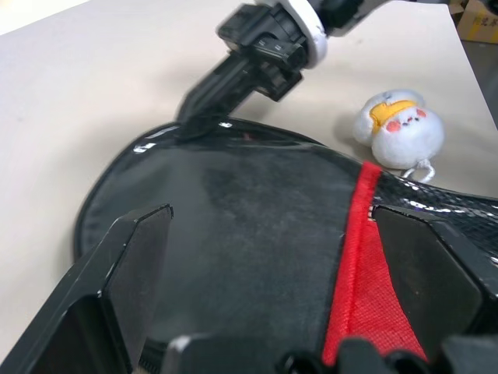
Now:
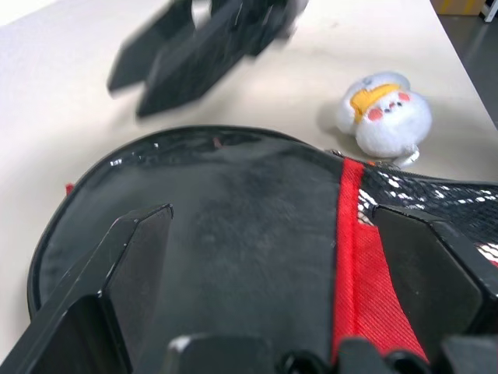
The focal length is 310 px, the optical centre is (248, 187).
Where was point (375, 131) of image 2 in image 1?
[392, 142]
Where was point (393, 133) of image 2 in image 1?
[409, 146]
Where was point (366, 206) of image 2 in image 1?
hidden
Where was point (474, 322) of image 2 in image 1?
on the gripper
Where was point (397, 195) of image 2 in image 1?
[407, 202]
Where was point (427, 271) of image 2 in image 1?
on the gripper
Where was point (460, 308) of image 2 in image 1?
on the gripper
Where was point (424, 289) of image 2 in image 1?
on the gripper
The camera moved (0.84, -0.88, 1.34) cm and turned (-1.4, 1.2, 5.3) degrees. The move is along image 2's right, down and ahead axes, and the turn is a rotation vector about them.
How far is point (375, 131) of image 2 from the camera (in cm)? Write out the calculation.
Same point in image 1: (392, 142)
Lens distortion: small
With the camera's turn undone = (392, 142) rotated by (1.4, -1.2, -5.3) degrees = (380, 122)
Shift in y = 122 - 131 = -9 px, too small to triangulate
Estimated depth: about 20.5 cm
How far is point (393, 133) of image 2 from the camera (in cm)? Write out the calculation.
Same point in image 1: (409, 146)
Lens distortion: small
With the camera's turn undone = (409, 146) rotated by (1.4, -1.2, -5.3) degrees = (397, 124)
Shift in y = 124 - 133 = -9 px, too small to triangulate
Estimated depth: about 20.3 cm
